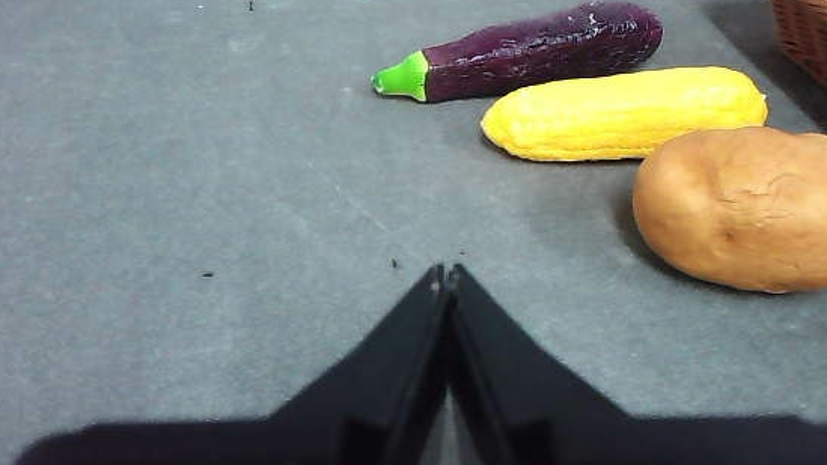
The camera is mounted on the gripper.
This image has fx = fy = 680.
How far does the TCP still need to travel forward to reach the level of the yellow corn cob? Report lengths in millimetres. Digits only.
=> 189
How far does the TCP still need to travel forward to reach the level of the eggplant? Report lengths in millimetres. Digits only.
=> 255
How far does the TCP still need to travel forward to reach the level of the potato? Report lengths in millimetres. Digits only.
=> 102
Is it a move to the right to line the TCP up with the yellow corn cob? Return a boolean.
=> True
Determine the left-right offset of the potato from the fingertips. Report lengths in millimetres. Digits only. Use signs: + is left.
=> -111
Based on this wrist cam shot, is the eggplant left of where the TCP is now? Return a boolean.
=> False
